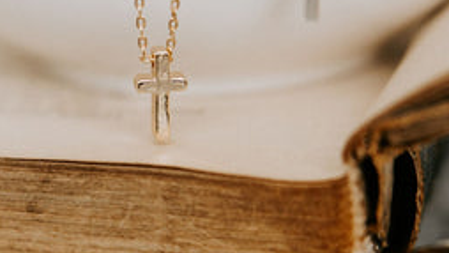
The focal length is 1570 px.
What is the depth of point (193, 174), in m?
0.264
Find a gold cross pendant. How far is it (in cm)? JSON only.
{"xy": [159, 91], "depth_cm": 28.6}
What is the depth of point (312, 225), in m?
0.260
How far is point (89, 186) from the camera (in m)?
0.268
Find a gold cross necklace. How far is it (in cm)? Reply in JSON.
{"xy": [159, 55], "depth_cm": 28.6}
